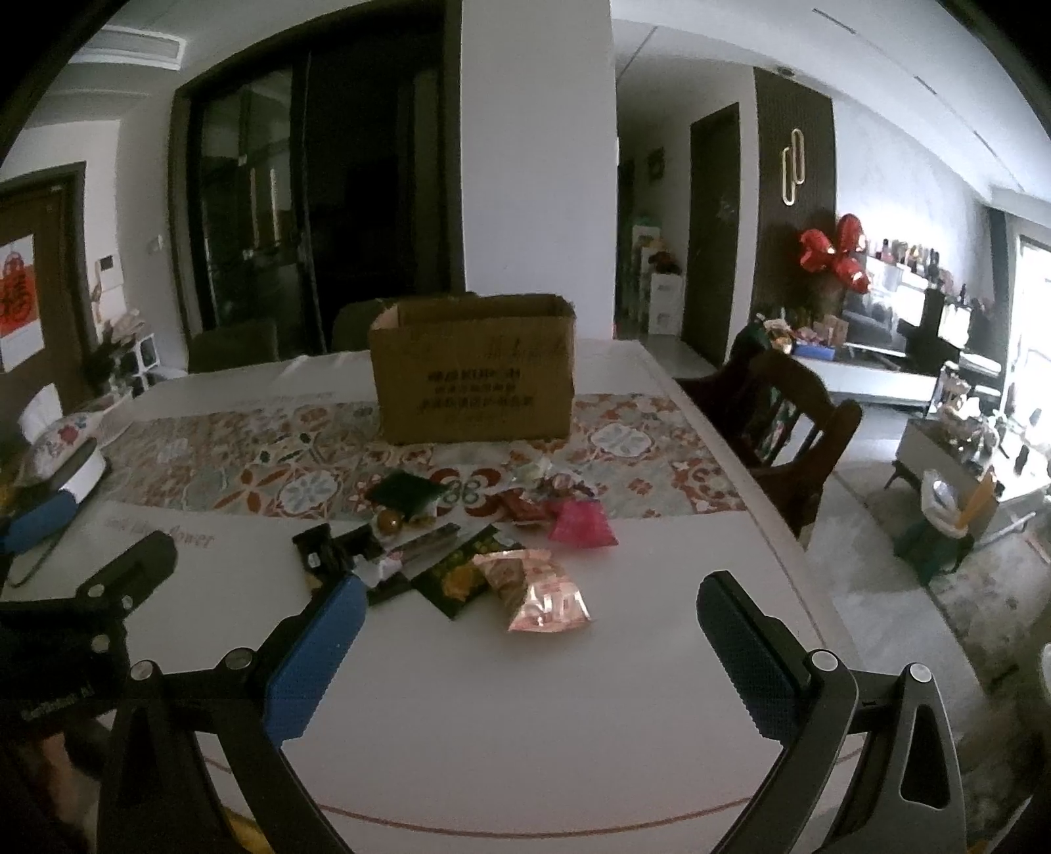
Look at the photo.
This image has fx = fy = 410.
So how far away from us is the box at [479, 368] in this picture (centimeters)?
43.4 centimeters
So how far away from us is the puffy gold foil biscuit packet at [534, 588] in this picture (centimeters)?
25.3 centimeters
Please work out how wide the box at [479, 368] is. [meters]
0.224 meters
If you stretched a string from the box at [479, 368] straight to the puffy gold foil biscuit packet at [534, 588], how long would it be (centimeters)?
26.2 centimeters
